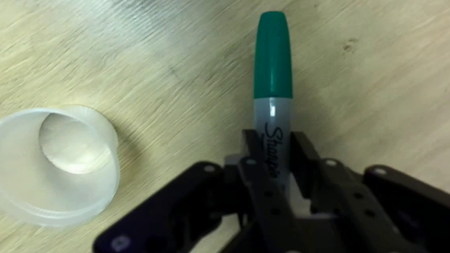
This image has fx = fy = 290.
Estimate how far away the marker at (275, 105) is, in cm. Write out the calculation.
Physical span ~ 2.0 cm
Edges: (254, 105), (291, 105)
Apparent span = 291 - 254 = 37 px
Distance from the camera = focal length * physical span / apparent span = 290 * 2.0 / 37 = 15.7 cm
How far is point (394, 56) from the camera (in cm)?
34.2
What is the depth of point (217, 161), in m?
0.35
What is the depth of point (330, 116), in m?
0.35
